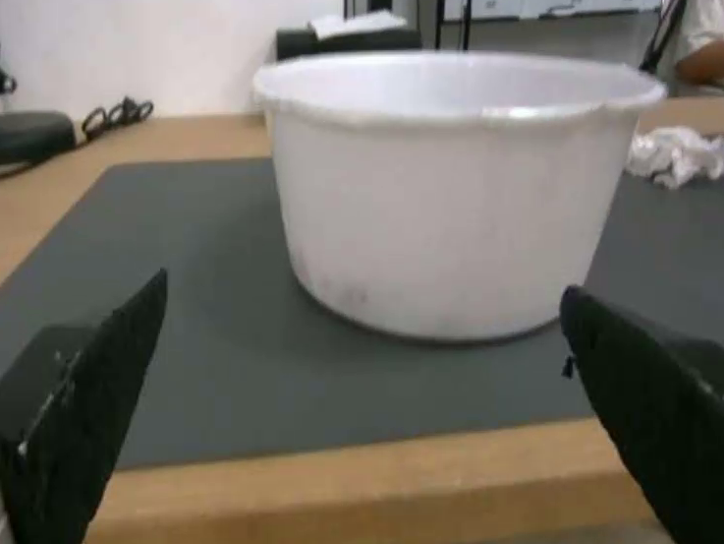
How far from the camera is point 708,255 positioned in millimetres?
336

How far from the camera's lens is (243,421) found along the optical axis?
0.204 m

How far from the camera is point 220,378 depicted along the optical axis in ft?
0.742

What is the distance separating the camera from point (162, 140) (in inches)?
24.37

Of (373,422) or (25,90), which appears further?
(25,90)

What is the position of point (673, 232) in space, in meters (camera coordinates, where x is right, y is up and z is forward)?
(0.227, 0.021, 0.367)

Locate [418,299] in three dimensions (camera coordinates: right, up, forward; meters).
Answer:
(0.028, -0.011, 0.243)

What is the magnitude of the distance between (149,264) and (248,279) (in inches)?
2.94

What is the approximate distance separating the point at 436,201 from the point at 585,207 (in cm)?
8.1

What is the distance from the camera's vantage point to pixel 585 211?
248 millimetres

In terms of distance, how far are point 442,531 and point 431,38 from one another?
9.160 ft

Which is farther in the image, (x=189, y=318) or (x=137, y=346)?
(x=189, y=318)

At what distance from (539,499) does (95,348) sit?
16.9cm

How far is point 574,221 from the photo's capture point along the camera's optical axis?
245mm

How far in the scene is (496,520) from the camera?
0.625 feet

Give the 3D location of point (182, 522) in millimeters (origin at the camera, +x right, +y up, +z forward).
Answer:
(-66, -69, 168)

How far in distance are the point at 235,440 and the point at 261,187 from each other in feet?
0.940

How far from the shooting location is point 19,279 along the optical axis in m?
0.297

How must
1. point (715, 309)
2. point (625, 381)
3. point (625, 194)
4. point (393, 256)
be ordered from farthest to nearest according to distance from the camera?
1. point (625, 194)
2. point (715, 309)
3. point (393, 256)
4. point (625, 381)

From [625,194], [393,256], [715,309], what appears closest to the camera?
[393,256]

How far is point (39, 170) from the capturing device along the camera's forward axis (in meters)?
0.506

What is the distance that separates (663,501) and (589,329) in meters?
0.030

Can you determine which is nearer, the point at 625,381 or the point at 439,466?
the point at 625,381
